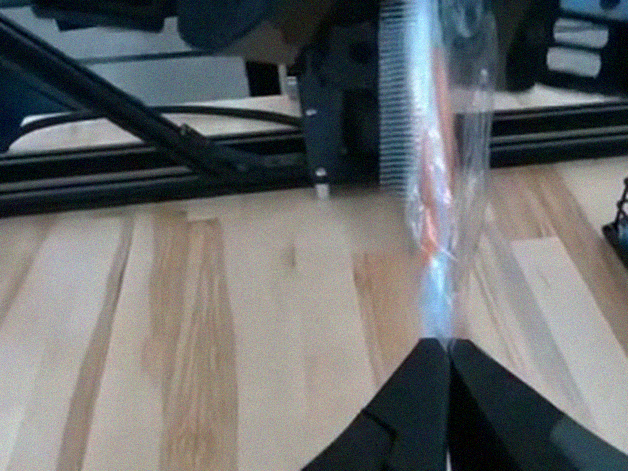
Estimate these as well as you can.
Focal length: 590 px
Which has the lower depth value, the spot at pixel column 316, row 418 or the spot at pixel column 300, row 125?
spot at pixel column 316, row 418

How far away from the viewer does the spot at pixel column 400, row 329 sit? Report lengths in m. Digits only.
0.417

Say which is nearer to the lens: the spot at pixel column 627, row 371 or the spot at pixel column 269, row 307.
spot at pixel column 627, row 371

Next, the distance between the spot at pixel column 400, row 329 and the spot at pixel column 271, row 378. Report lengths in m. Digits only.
0.097

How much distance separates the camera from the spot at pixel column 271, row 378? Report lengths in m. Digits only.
0.395

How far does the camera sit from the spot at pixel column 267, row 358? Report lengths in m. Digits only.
0.408

